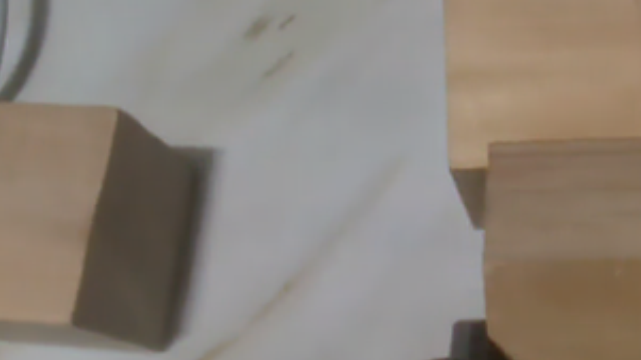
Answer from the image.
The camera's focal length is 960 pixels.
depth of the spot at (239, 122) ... 13 inches
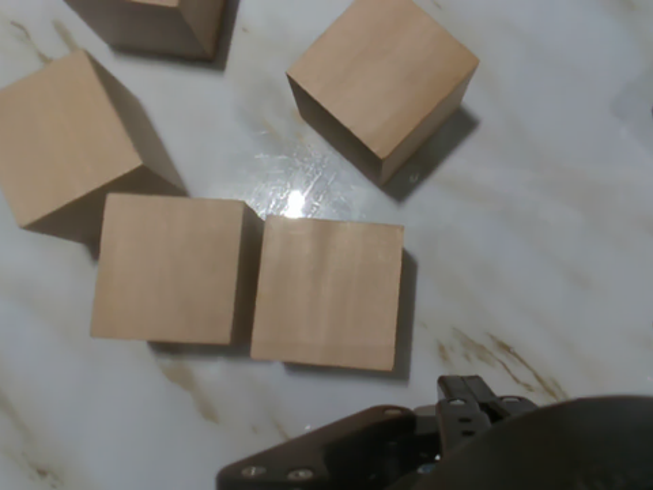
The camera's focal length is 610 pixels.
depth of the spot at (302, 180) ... 13 inches
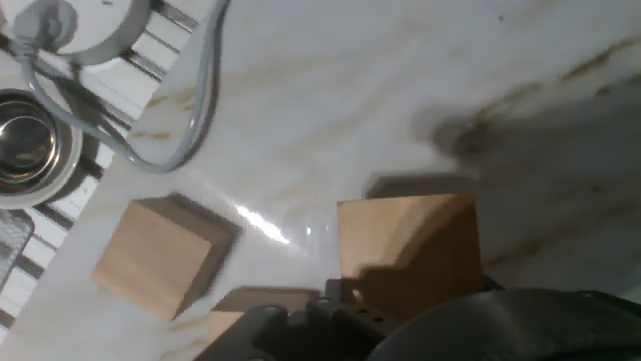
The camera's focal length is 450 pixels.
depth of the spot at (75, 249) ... 14 inches
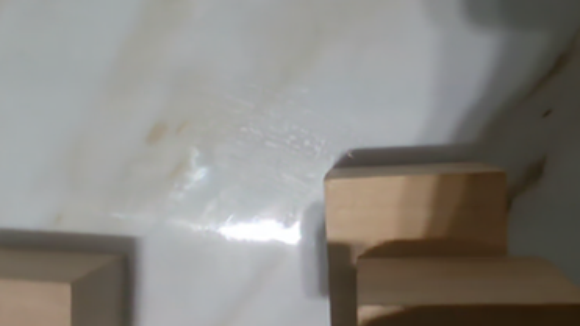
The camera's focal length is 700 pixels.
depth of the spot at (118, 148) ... 12 inches
